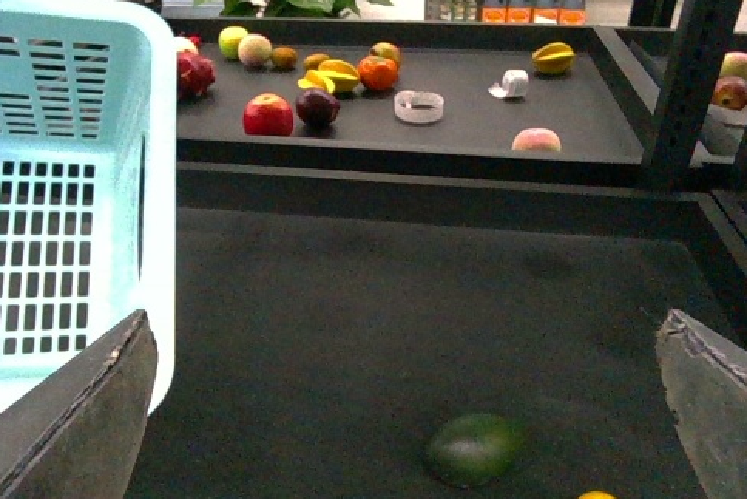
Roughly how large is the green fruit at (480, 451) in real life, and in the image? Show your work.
Physical span ~ 8.1 cm
Opposite edges: (426, 451), (517, 451)
Span in pixels = 517 - 426 = 91 px
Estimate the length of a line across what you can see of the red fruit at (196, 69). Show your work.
Physical span ~ 9.6 cm
Opposite edges: (196, 53), (196, 96)
Span in pixels = 96 - 53 = 43 px
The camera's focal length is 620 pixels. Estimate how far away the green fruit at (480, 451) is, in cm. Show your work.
Depth = focal length * physical span / span in pixels = 620 * 8.1 / 91 = 55.2 cm
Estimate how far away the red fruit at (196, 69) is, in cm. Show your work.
Depth = focal length * physical span / span in pixels = 620 * 9.6 / 43 = 138.4 cm
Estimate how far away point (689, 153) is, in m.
0.847
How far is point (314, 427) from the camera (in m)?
0.605
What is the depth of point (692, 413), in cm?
9.0
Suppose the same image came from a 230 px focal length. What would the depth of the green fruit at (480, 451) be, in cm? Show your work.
Depth = focal length * physical span / span in pixels = 230 * 8.1 / 91 = 20.5 cm
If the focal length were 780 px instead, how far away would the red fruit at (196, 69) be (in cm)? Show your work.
Depth = focal length * physical span / span in pixels = 780 * 9.6 / 43 = 174.1 cm
